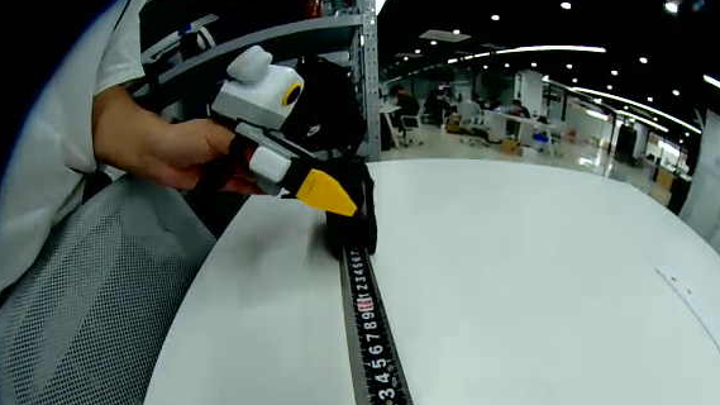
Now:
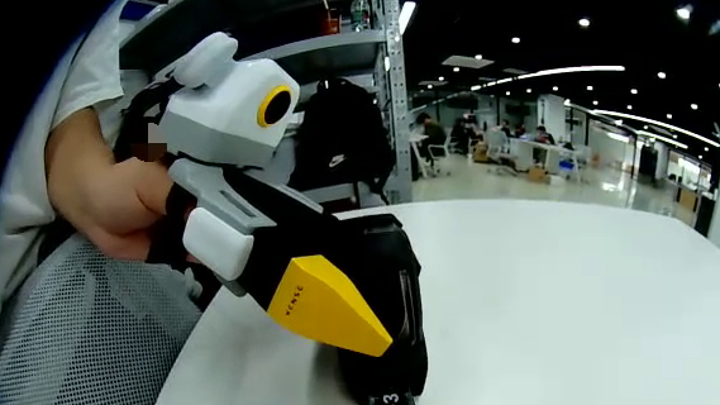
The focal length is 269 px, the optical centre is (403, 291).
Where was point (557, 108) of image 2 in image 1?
[535, 83]
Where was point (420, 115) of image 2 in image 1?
[394, 87]
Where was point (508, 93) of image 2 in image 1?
[485, 66]
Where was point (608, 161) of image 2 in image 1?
[585, 137]
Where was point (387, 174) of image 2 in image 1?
[359, 141]
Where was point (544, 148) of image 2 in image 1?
[518, 121]
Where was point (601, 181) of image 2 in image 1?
[577, 156]
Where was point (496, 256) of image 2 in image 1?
[439, 194]
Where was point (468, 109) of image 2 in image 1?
[444, 81]
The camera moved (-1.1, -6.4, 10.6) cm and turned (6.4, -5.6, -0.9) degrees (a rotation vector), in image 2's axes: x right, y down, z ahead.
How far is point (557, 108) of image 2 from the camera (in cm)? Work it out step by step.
In image 1: (535, 83)
Lens distortion: too large to triangulate
Estimated depth ≈ 396.0 cm
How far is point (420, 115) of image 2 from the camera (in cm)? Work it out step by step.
In image 1: (394, 87)
Lens distortion: too large to triangulate
Estimated depth ≈ 463.1 cm
